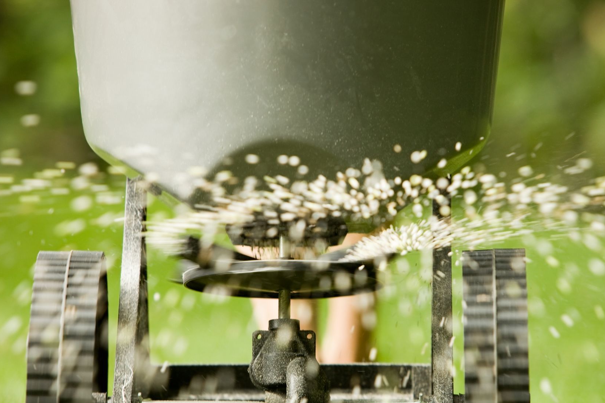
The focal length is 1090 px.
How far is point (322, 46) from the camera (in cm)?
110.7
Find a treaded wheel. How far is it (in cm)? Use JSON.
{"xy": [495, 357], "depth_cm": 110.2}
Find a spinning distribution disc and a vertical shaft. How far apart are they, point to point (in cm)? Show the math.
Spinning distribution disc: at (284, 278), depth ≈ 117.7 cm
Vertical shaft: at (284, 292), depth ≈ 124.6 cm
Offset across the image ≈ 1.8 cm
Depth offset = 124.6 - 117.7 = 6.9 cm
Straight-line distance = √(offset across the image² + depth offset²) = √(1.8² + 6.9²) = 7.1 cm
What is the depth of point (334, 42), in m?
1.107
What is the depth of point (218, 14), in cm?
110.0
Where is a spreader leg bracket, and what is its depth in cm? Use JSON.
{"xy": [132, 326], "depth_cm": 115.7}
